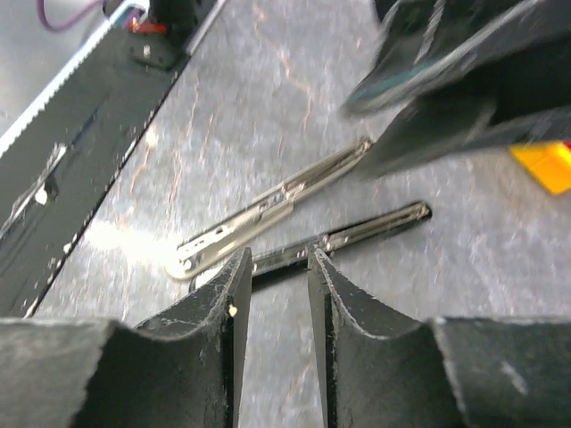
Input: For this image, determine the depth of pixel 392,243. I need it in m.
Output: 0.413 m.
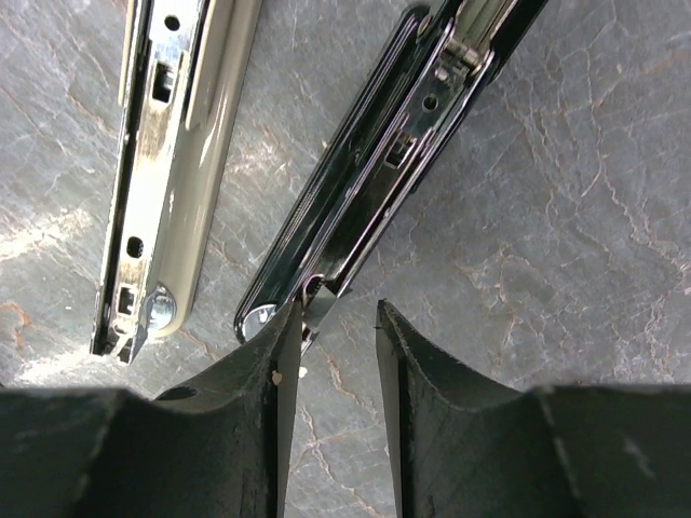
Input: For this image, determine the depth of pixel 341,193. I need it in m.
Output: 0.131 m.
